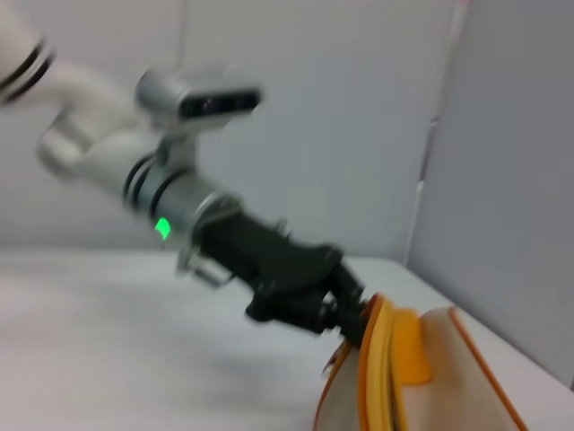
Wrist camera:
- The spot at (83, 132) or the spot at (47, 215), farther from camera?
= spot at (47, 215)
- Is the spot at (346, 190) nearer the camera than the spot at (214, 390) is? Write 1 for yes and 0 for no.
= 0
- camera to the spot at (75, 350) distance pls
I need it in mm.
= 559
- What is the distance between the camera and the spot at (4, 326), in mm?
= 584
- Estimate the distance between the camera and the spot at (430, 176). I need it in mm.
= 990
